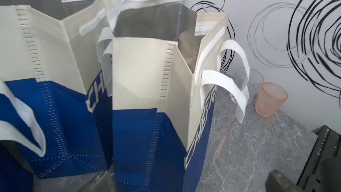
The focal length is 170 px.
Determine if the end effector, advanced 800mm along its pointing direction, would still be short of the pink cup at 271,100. No.
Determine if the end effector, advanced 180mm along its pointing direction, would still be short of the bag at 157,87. No.
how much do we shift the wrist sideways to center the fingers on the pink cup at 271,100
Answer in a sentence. The left/right gap between the gripper fingers and the pink cup at 271,100 measures 23.0cm right.
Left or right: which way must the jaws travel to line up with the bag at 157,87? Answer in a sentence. The bag at 157,87 is positioned to the gripper's left.
